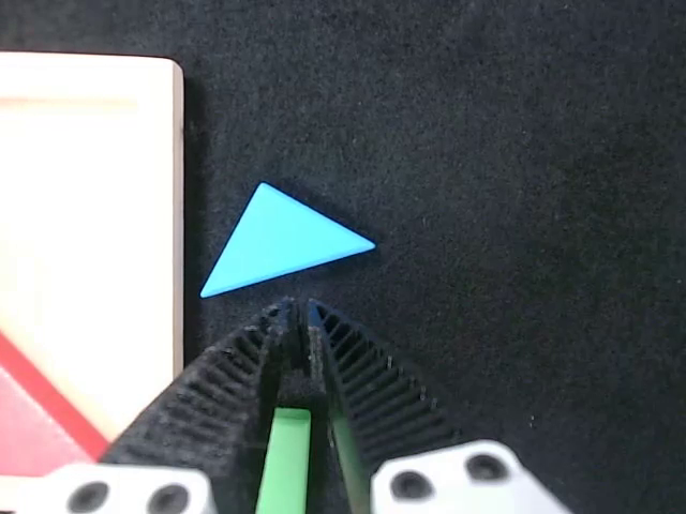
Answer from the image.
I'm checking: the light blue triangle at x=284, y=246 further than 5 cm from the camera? yes
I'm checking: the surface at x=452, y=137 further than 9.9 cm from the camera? yes
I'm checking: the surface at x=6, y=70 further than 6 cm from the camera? yes
